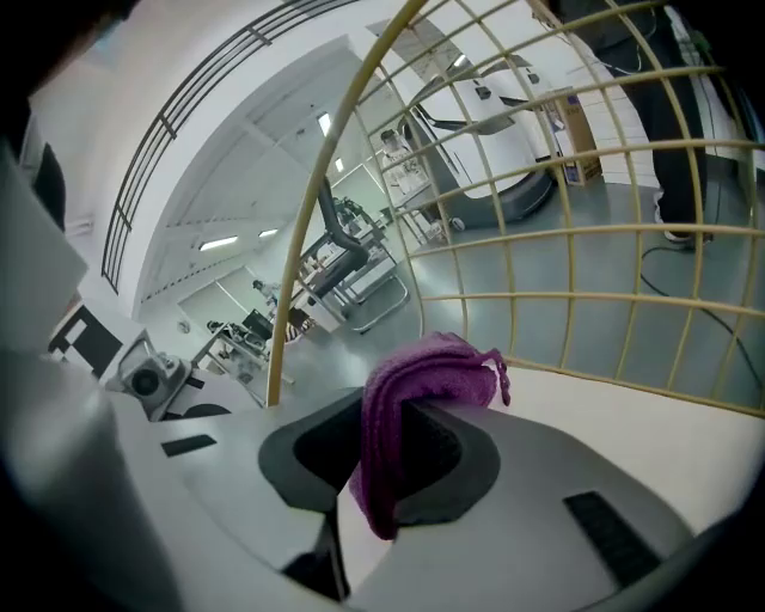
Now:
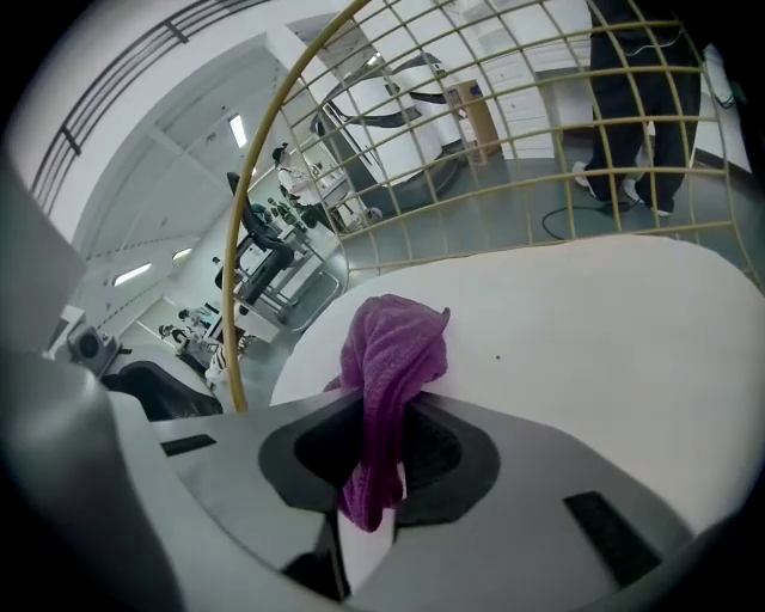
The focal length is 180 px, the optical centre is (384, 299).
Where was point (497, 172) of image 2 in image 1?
[595, 197]
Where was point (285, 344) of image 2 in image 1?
[344, 339]
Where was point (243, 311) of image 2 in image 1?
[310, 302]
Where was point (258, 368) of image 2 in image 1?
[317, 352]
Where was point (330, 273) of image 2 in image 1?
[400, 279]
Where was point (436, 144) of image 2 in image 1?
[530, 155]
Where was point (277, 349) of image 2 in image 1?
[336, 341]
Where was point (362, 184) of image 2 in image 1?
[447, 192]
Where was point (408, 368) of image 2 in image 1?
on the gripper
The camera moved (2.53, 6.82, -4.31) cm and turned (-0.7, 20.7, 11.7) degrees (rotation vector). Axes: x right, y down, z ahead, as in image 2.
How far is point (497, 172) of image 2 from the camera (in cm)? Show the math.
In image 1: (595, 197)
Lens distortion: too large to triangulate
Estimated depth ≈ 102.8 cm
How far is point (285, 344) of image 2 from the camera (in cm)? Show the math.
In image 1: (344, 339)
Lens distortion: too large to triangulate
Estimated depth ≈ 123.3 cm
